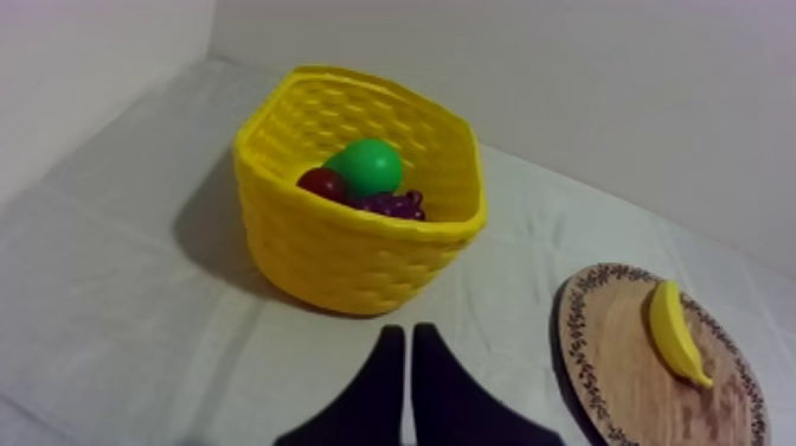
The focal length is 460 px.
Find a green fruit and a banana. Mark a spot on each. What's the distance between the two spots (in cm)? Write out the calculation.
Green fruit: at (366, 163), depth: about 43.0 cm
Banana: at (675, 344), depth: about 39.7 cm
Offset in the image plane: about 36.4 cm
Depth offset = 43.0 - 39.7 = 3.3 cm
Distance = sqrt(offset in the image plane^2 + depth offset^2) = sqrt(36.4^2 + 3.3^2) = 36.5 cm
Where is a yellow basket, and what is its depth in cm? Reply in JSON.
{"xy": [352, 259], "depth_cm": 30.6}
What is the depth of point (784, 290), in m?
0.647
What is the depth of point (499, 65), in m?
0.623
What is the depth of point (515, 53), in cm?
60.8
